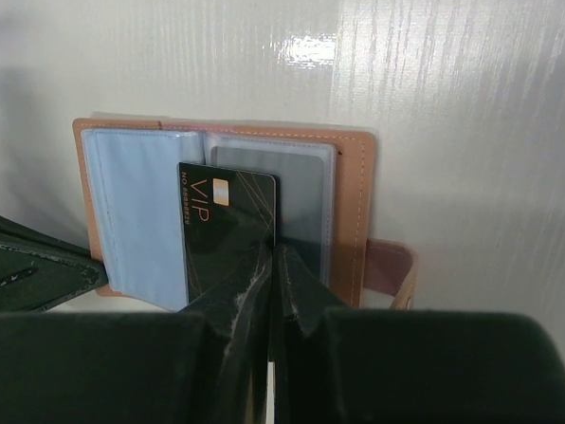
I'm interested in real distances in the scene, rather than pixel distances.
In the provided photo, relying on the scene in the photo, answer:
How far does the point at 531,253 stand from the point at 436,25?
0.080m

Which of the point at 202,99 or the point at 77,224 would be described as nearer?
the point at 202,99

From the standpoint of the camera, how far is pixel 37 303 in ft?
0.677

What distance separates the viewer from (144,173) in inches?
6.98

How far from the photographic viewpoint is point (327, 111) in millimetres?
139

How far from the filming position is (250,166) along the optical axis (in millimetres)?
152

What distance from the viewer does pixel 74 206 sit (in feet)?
0.736

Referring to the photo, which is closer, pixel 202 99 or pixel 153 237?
pixel 202 99

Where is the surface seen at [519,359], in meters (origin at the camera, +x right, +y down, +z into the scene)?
(0.019, 0.012, 0.031)

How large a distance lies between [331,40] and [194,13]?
0.206ft

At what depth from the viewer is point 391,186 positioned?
136 millimetres

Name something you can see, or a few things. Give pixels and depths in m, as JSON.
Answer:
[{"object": "dark credit card marked VIP", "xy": [227, 212], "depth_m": 0.161}]

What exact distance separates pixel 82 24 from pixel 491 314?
0.715 feet

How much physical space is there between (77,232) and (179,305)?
0.092 metres

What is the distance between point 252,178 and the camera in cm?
14.8

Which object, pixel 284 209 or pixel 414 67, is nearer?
pixel 414 67

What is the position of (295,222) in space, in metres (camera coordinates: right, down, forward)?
(0.005, 0.004, 0.147)

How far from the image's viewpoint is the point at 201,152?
0.163 metres
